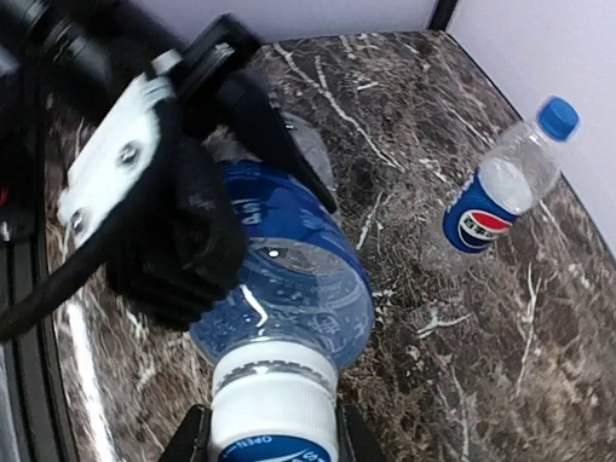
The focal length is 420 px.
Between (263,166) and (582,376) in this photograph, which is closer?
(263,166)

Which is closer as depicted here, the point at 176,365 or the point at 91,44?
the point at 91,44

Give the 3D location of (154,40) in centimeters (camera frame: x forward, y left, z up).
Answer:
(14.1, 5.9, 7.4)

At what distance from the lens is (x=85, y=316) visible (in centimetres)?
35.9

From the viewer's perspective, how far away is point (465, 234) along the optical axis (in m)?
0.36

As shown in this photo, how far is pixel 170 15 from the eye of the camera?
0.53 m

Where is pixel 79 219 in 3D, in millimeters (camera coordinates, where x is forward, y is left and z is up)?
(100, 61, 3)

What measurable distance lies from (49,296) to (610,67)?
0.66 meters

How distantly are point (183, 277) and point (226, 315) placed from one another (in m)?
0.03

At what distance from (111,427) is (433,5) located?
34.11 inches

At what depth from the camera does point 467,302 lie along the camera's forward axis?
1.407 feet

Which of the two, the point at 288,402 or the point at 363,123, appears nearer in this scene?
the point at 288,402

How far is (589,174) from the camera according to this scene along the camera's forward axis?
0.54 m

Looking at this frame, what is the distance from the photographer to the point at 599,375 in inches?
15.86

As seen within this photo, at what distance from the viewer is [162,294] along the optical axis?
3.56 inches

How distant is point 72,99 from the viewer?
0.14 meters

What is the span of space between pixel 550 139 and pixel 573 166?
391mm
